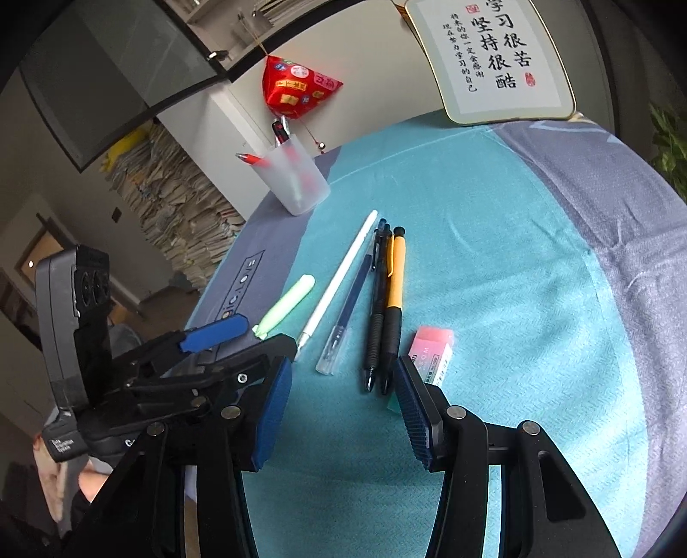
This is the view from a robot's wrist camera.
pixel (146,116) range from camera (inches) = 14.1
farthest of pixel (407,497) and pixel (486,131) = pixel (486,131)
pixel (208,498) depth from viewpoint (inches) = 1.6
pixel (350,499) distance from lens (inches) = 4.0
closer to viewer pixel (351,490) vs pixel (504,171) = pixel (351,490)
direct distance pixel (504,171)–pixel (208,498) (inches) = 11.1
